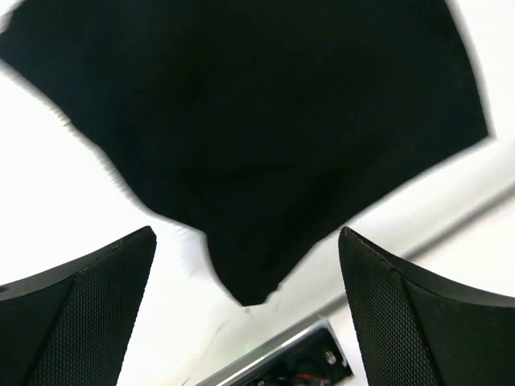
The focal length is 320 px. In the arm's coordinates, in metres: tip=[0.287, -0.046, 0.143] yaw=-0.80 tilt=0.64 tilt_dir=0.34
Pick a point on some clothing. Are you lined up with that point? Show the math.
Clothing: pixel (256, 121)
Where the gripper would land if lowered straight down: (206, 171)
Gap right in the picture ≈ 0.043 m
Gap up in the picture ≈ 0.041 m
Picture right, in the arm's axes = (cos(yaw), sin(yaw)) = (cos(-0.80), sin(-0.80)) = (0.697, -0.717)
Picture up, in the arm's axes = (-sin(yaw), cos(yaw)) = (0.717, 0.697)
Move = gap right · picture right + gap up · picture up = 0.043 · (0.697, -0.717) + 0.041 · (0.717, 0.697) = (0.059, -0.002) m
New position = tip + move = (0.287, -0.046) + (0.059, -0.002) = (0.346, -0.048) m
Distance to move = √(0.059² + (-0.002)²) = 0.059 m
Lined up (within 0.02 m)? 0.059 ≥ 0.02, so no
